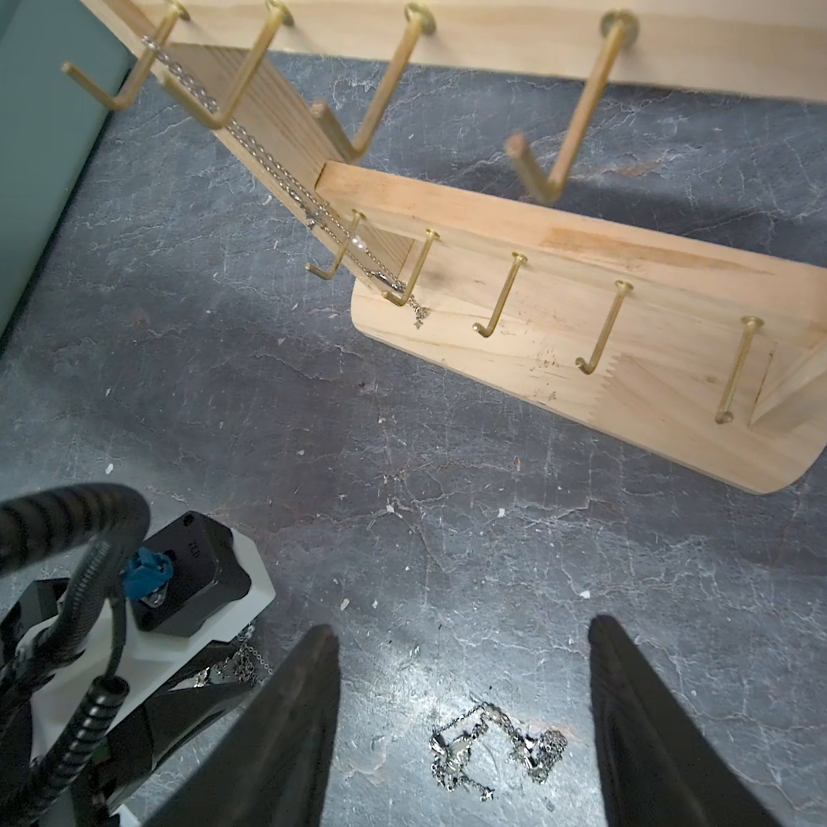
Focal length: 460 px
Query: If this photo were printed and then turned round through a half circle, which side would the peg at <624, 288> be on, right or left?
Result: Left
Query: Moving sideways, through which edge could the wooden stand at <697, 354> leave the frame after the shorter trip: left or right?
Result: Right
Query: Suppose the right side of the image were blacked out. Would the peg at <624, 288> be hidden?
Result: Yes
